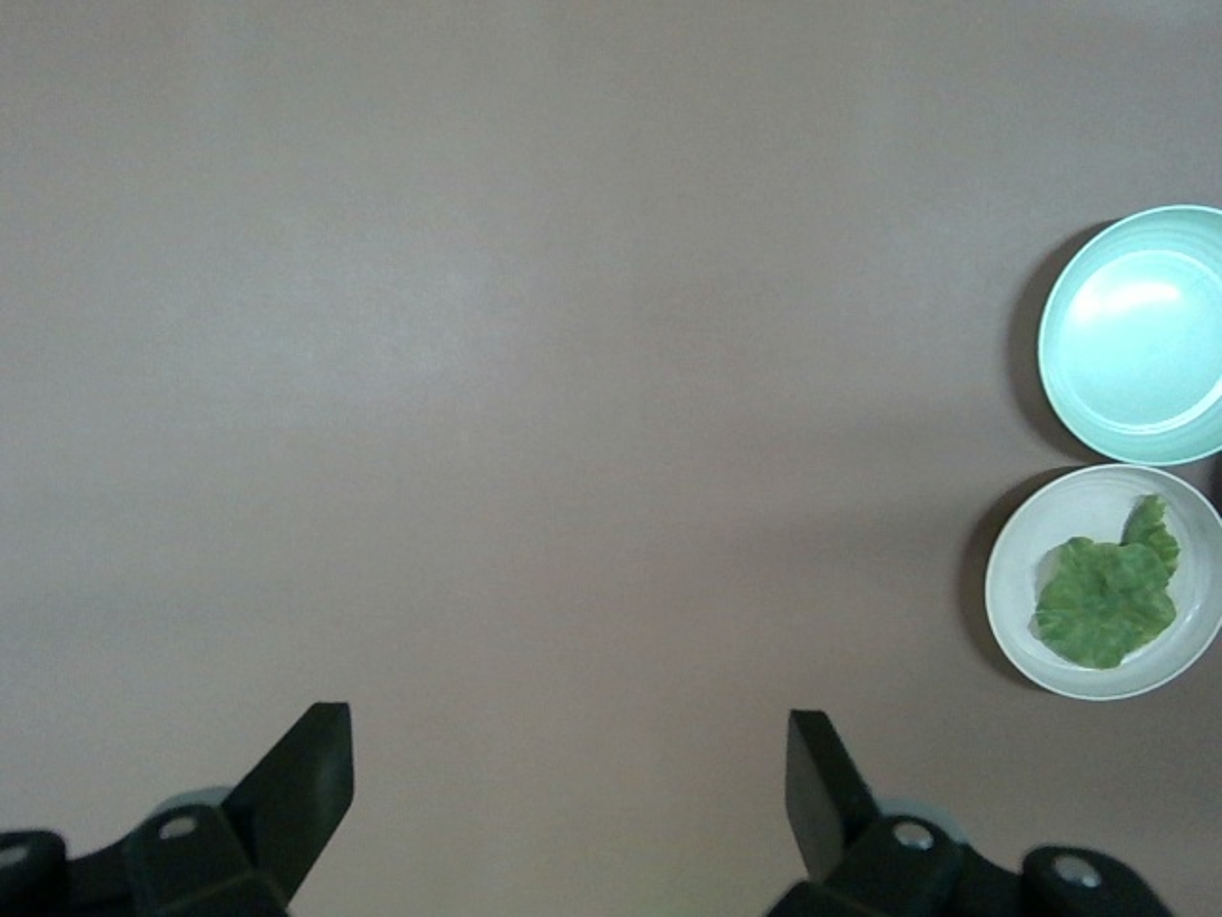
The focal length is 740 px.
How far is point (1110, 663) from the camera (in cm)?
61.5
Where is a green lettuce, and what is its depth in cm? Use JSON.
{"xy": [1104, 602], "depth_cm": 60.3}
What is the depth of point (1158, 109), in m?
0.565
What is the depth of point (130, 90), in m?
0.580
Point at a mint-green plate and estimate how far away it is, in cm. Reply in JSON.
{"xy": [1131, 329], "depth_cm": 58.1}
